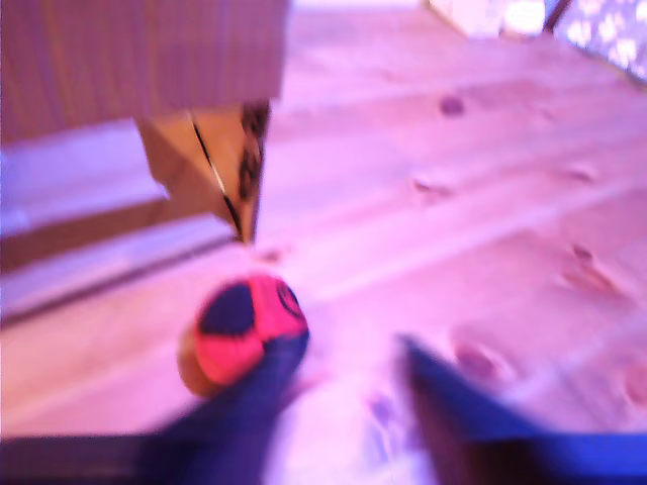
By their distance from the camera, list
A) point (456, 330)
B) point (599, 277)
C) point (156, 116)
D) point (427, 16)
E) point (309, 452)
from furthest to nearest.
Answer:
1. point (427, 16)
2. point (599, 277)
3. point (456, 330)
4. point (309, 452)
5. point (156, 116)

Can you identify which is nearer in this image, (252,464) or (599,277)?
(252,464)

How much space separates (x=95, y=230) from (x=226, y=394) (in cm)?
18.7

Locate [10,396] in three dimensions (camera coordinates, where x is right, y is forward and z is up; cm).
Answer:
(-14.2, 20.5, -6.7)

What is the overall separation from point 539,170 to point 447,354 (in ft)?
0.760

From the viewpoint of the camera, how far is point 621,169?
44.2cm

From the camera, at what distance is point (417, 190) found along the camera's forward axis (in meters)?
0.359

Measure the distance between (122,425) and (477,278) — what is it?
8.97 inches

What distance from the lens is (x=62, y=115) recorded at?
160 millimetres

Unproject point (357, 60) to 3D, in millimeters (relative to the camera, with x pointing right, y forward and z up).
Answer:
(32, 480, 196)

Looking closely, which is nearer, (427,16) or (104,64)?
(104,64)

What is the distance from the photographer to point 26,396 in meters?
0.206

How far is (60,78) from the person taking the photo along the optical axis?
0.495 ft

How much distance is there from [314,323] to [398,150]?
0.636 feet

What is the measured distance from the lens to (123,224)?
9.91 inches

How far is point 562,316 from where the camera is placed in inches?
11.89

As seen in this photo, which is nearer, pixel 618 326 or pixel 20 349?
pixel 20 349

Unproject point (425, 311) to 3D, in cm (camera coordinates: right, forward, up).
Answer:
(6.1, 28.2, -4.1)

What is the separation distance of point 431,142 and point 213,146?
21.3cm

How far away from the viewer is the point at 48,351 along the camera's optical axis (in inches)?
8.69

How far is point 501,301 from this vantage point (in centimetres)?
30.0

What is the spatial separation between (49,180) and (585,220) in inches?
15.04

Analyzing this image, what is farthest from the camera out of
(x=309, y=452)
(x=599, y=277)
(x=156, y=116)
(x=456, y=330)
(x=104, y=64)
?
(x=599, y=277)
